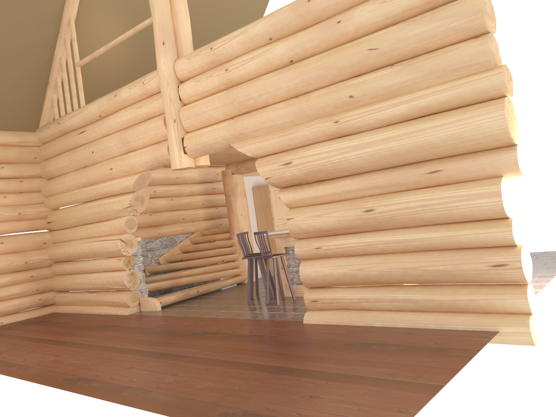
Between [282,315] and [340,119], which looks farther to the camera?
[282,315]

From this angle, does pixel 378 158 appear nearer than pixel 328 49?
Yes

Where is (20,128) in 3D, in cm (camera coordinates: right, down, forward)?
(-611, -190, 1144)

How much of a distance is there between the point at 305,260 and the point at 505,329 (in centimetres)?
274

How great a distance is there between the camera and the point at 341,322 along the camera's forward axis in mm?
6374

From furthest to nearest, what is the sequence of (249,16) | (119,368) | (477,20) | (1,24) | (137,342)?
1. (249,16)
2. (1,24)
3. (137,342)
4. (119,368)
5. (477,20)

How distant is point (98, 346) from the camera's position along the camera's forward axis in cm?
715

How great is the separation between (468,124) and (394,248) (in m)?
1.71

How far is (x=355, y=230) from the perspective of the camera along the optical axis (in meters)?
6.31

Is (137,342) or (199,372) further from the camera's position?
(137,342)

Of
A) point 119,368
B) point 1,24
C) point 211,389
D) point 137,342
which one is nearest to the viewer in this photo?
point 211,389

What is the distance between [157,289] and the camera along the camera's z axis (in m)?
10.5

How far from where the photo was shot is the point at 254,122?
23.6 feet

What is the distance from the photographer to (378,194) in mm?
6161

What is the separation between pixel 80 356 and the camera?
21.8ft

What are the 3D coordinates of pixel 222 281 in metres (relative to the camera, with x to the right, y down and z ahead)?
(-1.32, 1.73, 11.43)

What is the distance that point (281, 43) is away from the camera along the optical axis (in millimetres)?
6867

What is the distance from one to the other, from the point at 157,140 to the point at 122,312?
361 cm

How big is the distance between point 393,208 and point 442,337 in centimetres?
158

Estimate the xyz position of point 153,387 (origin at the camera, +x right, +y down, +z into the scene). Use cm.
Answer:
(-125, 181, 485)

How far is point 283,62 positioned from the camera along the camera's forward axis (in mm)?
6948

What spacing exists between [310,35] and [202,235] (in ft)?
25.0

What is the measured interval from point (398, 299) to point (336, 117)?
97.2 inches
